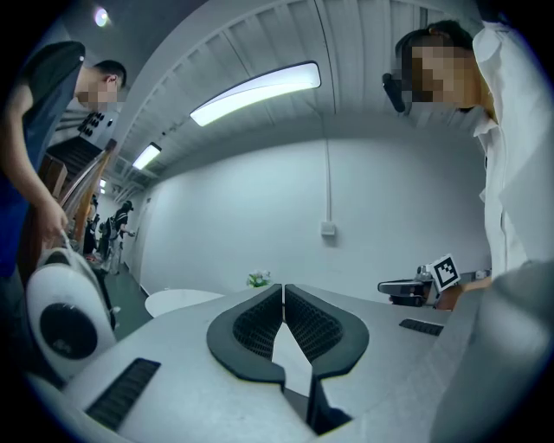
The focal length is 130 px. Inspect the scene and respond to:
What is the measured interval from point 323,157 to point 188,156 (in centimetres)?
230.7

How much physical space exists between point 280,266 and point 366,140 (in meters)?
1.272

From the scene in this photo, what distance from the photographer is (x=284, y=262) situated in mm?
882

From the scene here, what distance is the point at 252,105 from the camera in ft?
3.693

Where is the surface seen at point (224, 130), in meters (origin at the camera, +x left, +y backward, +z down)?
(0.709, -1.455, -1.207)

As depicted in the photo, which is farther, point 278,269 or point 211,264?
point 211,264

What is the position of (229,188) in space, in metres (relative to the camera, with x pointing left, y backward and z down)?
(0.497, -1.275, -0.340)

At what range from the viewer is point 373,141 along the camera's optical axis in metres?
0.880

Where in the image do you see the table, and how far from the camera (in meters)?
[177,299], 0.594 meters

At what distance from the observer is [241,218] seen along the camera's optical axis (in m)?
1.117

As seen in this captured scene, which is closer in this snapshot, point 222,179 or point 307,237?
point 307,237

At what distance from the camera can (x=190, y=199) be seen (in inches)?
59.36

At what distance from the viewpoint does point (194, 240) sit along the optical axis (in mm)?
1267

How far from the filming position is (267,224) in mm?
1007

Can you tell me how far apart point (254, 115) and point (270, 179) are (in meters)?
0.875

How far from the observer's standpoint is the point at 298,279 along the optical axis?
32.24 inches

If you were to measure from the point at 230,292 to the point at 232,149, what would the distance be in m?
1.590

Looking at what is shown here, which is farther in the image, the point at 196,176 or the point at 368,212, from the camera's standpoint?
the point at 196,176
